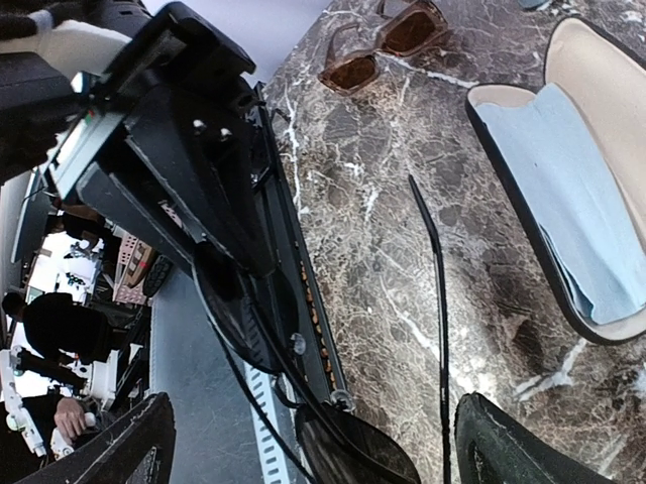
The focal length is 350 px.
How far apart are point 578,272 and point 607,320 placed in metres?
0.02

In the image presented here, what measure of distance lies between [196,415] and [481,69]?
19.57 inches

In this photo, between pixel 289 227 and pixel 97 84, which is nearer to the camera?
pixel 97 84

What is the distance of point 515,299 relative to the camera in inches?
6.49

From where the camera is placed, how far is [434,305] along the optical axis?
0.675ft

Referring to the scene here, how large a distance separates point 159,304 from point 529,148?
27.63 inches

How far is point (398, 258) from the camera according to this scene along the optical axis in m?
0.24

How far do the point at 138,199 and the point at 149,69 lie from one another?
0.05m

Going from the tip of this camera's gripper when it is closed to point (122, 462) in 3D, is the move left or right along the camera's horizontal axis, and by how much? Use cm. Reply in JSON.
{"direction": "left", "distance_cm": 4.6}

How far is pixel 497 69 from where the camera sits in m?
0.21

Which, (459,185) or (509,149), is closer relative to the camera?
(509,149)

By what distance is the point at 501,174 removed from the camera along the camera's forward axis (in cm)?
14.7

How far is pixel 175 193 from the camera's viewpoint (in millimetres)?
116

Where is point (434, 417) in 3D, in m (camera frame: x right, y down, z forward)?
(0.071, 0.103, 0.177)

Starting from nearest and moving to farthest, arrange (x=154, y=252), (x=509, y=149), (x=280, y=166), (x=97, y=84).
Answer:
(x=97, y=84) < (x=509, y=149) < (x=280, y=166) < (x=154, y=252)

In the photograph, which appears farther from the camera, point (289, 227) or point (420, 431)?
point (289, 227)

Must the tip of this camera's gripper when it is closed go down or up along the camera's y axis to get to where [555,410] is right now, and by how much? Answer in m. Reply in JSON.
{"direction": "down", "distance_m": 0.030}

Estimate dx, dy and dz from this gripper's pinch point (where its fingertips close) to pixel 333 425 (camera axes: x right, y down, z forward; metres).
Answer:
(0.006, 0.007, 0.008)

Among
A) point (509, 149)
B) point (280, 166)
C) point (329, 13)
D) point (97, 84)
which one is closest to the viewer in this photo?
point (97, 84)

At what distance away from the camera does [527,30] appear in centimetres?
19.5

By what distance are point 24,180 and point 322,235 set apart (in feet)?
2.71

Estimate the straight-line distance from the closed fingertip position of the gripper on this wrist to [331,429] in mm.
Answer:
12

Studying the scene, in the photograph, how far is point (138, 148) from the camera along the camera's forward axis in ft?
0.36

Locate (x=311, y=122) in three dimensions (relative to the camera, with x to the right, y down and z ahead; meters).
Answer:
(-0.002, -0.148, 0.408)

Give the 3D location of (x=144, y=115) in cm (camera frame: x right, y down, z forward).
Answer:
(-5.9, -4.5, 10.7)

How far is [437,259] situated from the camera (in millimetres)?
214

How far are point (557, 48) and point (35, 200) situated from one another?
1034mm
